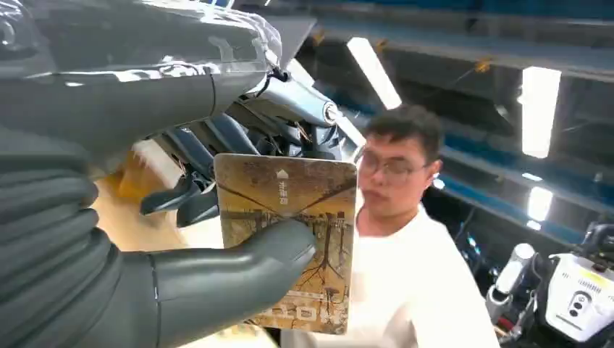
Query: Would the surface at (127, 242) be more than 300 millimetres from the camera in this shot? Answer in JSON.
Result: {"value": true}
